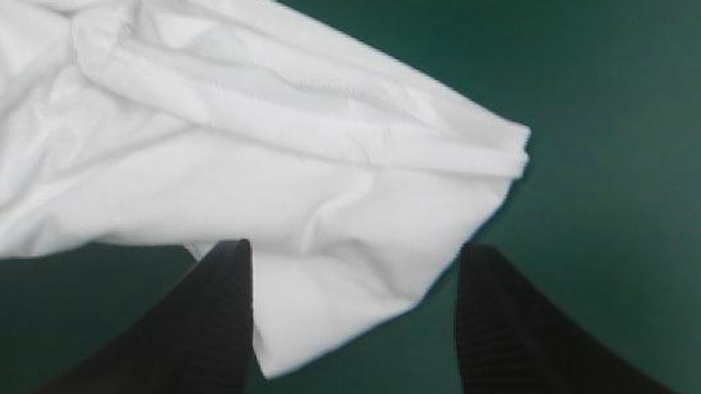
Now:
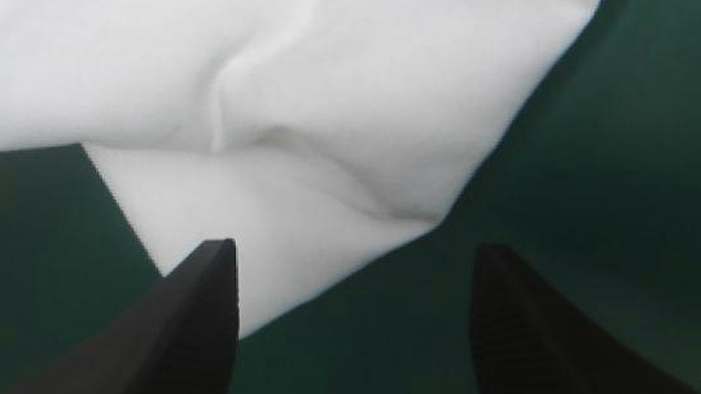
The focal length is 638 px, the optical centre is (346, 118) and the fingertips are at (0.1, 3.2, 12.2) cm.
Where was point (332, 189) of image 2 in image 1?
[360, 280]
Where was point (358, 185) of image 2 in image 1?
[376, 278]
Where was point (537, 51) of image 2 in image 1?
[476, 216]
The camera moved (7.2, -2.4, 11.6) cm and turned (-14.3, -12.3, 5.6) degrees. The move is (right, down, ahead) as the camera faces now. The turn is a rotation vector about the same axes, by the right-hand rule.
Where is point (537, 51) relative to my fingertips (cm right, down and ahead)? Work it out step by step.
Match in image 1: (476, 216)
Lens distortion: small
Without the rotation = (476, 216) rotated by (14.3, 12.3, -5.6) degrees = (629, 36)
Shift in x = 629 - 537 = 92 px
Pixels from centre = 629 - 346 = 283 px
Depth = (focal length * move right - pixels from centre * move ahead) / shift = (638 * 7.2 - 283 * 11.6) / 92 = (4593.6 - 3282.8) / 92 = 1310.8 / 92 = 14.2 cm
Right of the camera = (x - centre x) * depth / focal length = (537 - 346) * 14.2 / 638 = 4.3 cm
Down from the camera = (y - centre y) * depth / focal length = (51 - 118) * 14.2 / 638 = -1.5 cm
From the fingertips = (right, down, depth) - fingertips = (4.3, -1.5, 14.2) - (0.1, 3.2, 12.2) = (4.2, -4.7, 2.0) cm
Between the fingers? no
